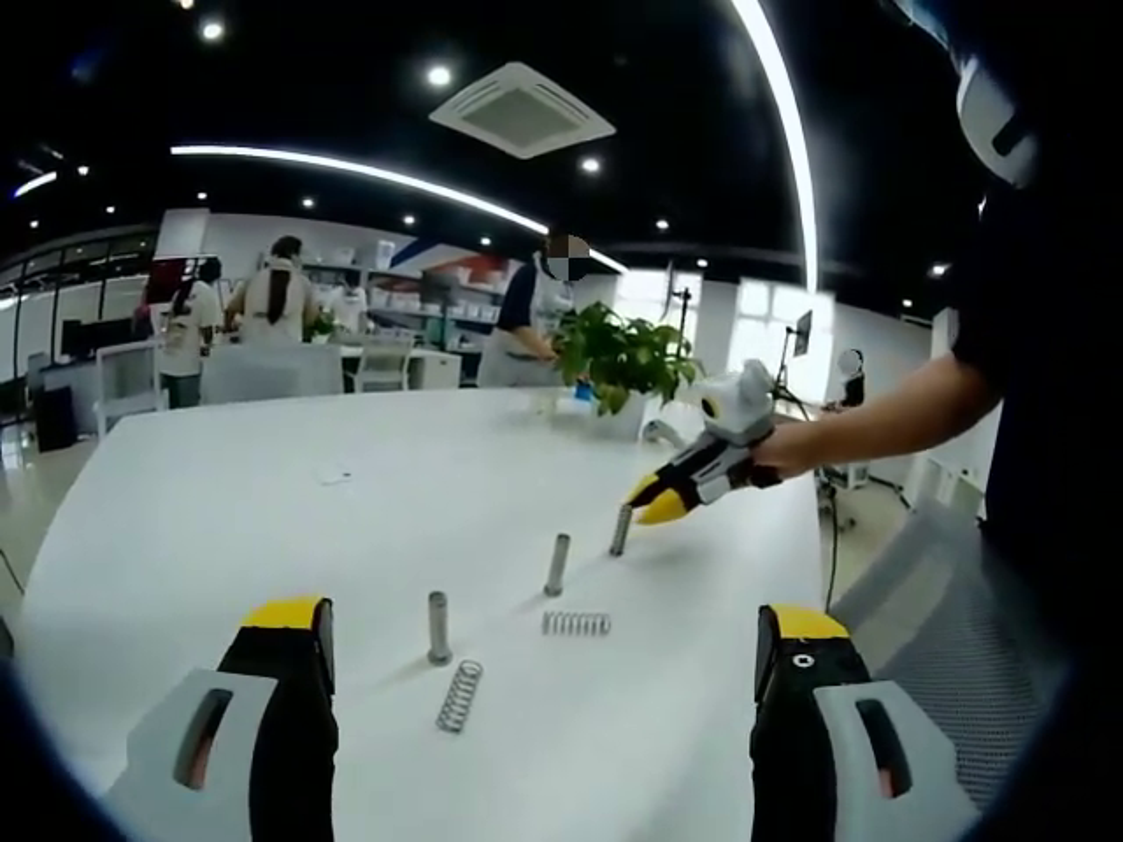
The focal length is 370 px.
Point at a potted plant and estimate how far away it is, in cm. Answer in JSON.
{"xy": [629, 358], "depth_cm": 86.4}
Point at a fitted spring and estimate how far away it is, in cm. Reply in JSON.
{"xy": [469, 670], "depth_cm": 19.6}
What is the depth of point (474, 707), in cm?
17.5
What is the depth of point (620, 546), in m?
0.381
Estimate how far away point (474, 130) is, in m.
2.002
